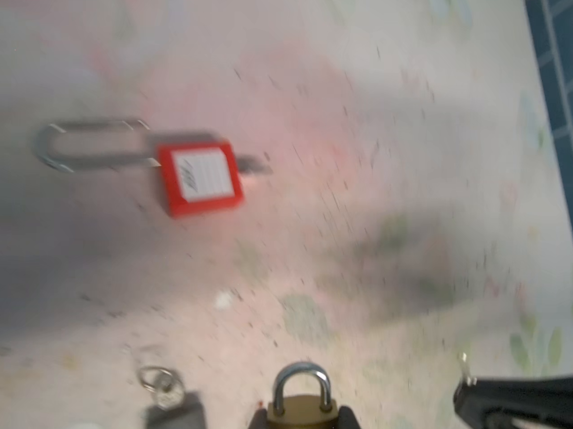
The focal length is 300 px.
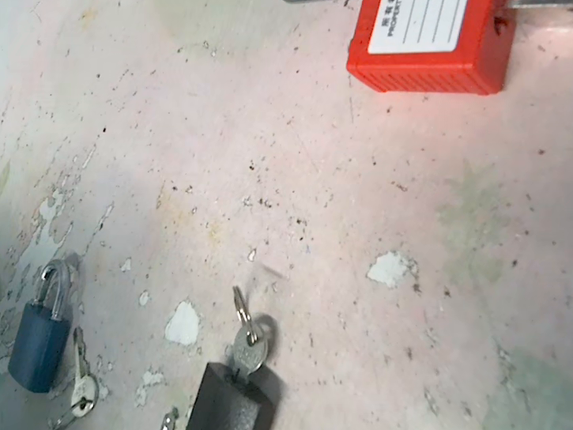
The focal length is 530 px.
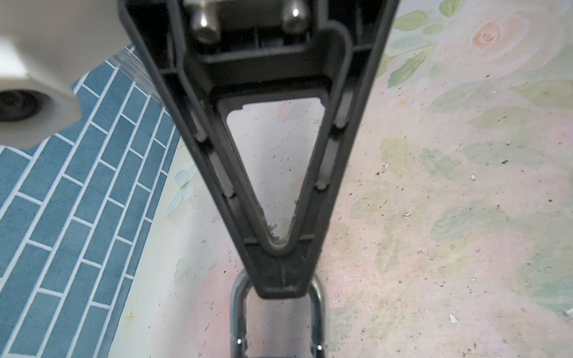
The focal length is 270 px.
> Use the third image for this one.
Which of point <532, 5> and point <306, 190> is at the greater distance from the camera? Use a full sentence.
Between point <532, 5> and point <306, 190>, the greater distance from the camera belongs to point <532, 5>.
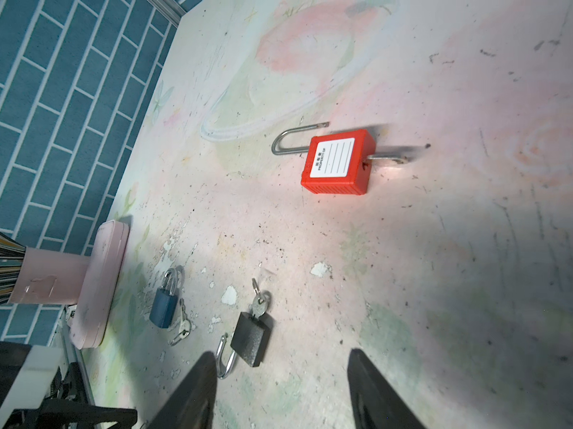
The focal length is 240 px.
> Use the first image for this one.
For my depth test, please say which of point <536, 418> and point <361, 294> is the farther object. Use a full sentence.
Of point <536, 418> and point <361, 294>, the one farther from the camera is point <361, 294>.
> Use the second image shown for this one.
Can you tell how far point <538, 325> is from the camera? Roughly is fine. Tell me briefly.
The camera sees point <538, 325> at a depth of 145 mm.
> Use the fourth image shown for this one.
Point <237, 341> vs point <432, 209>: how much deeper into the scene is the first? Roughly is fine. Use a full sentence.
The front-to-back separation from point <432, 209> back to point <237, 341> is 46 mm.
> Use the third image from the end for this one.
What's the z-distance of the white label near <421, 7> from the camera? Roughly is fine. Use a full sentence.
Measured from the camera, the white label near <421, 7> is 160 mm away.
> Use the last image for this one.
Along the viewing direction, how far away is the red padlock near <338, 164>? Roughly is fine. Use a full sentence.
Looking through the camera, the red padlock near <338, 164> is about 173 mm away.
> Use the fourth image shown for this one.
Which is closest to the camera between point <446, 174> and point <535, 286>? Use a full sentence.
Between point <446, 174> and point <535, 286>, the one closer to the camera is point <535, 286>.
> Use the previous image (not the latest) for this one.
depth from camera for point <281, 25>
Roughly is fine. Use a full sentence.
The estimated depth of point <281, 25> from the camera is 71 mm.
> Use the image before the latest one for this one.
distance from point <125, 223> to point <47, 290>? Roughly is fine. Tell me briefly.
Going straight from point <125, 223> to point <47, 290> covers 171 mm.
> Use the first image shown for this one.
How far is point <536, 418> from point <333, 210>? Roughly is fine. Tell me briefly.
From point <536, 418> to point <333, 210> it is 176 mm.
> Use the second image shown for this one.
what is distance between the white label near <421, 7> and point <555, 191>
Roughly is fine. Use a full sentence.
The straight-line distance between the white label near <421, 7> and point <555, 191> is 63 mm.
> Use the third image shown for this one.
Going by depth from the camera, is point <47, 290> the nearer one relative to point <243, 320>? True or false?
false
